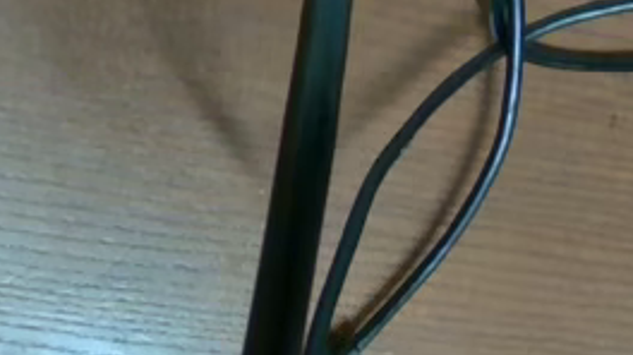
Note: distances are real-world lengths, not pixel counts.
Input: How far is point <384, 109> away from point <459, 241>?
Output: ~4.9 cm
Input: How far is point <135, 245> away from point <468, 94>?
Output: ~10.9 cm
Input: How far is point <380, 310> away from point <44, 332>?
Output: ~10.1 cm
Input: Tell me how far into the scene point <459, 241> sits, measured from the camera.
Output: ~24.9 cm
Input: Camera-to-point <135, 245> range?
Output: ~21.7 cm
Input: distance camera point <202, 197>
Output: ~22.1 cm
